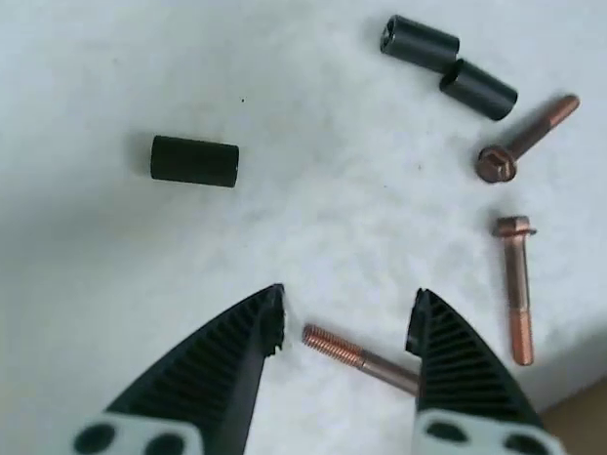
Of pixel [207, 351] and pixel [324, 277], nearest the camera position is pixel [207, 351].
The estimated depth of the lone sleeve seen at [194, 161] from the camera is 17.1 cm.
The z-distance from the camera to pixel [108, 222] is 17.5 cm.
